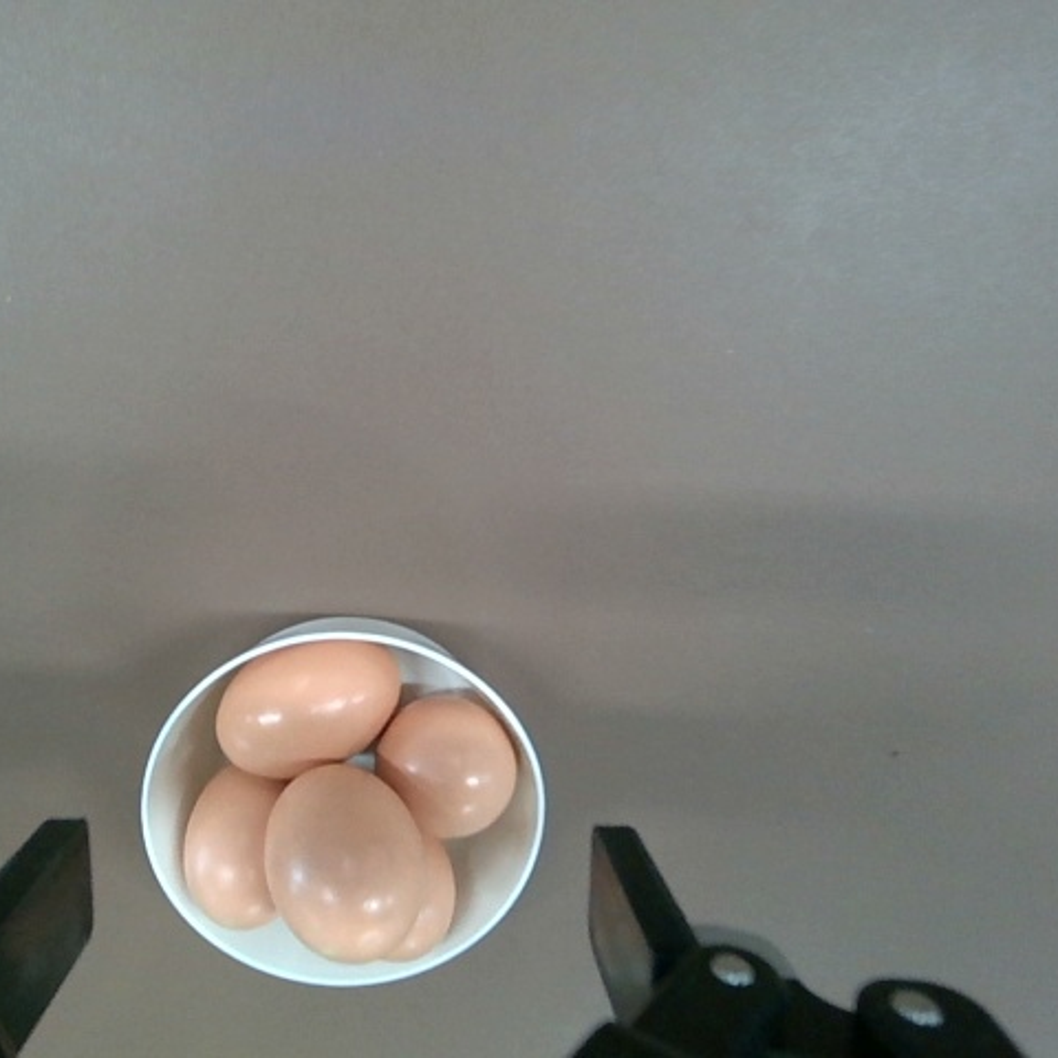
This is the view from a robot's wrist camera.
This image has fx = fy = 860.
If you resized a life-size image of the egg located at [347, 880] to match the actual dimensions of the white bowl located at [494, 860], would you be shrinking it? no
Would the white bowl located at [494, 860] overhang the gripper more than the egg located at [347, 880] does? yes
